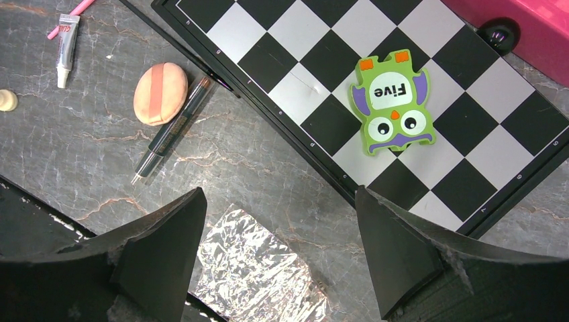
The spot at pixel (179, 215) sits 11 cm from the camera.
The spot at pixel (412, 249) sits 8 cm from the camera.
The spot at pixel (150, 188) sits 28 cm from the camera.
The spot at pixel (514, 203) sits 22 cm from the camera.
